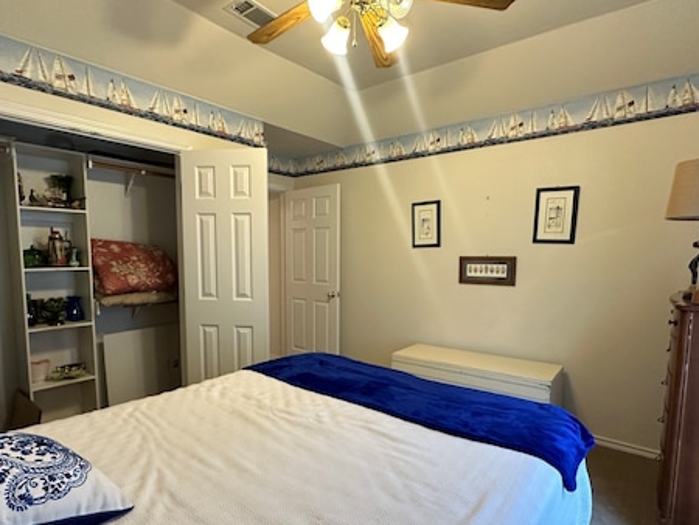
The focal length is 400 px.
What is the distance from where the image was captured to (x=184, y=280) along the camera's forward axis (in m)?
3.09

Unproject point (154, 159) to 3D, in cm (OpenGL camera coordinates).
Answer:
(-169, 87, -354)

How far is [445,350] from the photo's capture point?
11.6 feet

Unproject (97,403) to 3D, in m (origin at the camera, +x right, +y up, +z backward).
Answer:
(-2.01, -1.13, -3.10)

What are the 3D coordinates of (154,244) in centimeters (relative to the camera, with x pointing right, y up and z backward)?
(-174, 14, -360)

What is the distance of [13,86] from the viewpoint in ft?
7.44

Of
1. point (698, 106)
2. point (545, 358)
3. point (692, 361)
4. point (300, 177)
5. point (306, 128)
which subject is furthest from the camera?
point (300, 177)

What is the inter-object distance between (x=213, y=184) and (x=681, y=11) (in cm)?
300

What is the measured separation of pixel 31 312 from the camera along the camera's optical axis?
2.84 metres

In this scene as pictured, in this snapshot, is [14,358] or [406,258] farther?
[406,258]

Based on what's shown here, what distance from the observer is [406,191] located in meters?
3.89

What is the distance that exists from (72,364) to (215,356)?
111cm

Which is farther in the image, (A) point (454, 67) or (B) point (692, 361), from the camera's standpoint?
(A) point (454, 67)

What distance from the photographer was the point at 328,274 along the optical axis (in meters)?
4.33

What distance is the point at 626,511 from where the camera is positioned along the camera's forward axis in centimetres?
210

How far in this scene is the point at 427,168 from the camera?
376cm

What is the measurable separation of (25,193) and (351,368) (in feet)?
8.52

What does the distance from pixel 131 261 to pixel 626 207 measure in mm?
3712

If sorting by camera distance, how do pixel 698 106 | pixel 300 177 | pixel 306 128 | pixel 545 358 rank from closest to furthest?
1. pixel 698 106
2. pixel 545 358
3. pixel 306 128
4. pixel 300 177

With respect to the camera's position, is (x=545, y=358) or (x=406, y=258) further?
(x=406, y=258)

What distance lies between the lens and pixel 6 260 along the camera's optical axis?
9.16 ft

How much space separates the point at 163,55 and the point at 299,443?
251 cm

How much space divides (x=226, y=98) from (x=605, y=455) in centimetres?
377
